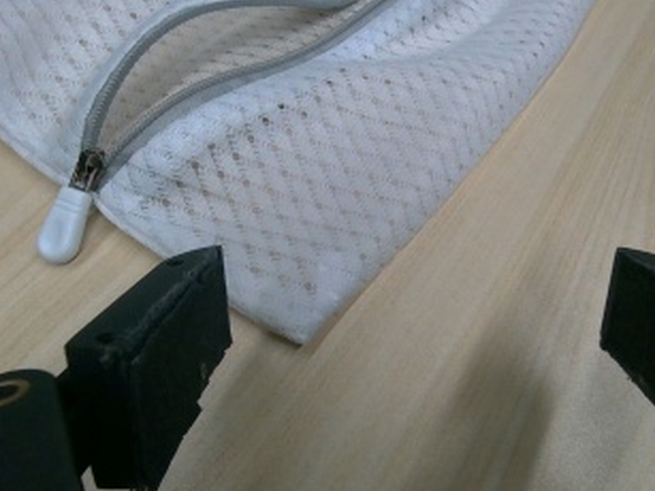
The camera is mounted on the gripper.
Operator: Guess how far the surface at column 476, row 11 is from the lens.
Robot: I'd say 165mm.
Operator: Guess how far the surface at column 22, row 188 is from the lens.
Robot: I'd say 138mm.
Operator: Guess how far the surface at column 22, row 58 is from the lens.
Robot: I'd say 156mm.
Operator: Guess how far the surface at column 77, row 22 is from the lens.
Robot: I'd say 156mm.
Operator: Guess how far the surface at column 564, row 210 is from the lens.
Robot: I'd say 131mm.
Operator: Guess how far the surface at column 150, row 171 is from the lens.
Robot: I'd say 129mm.
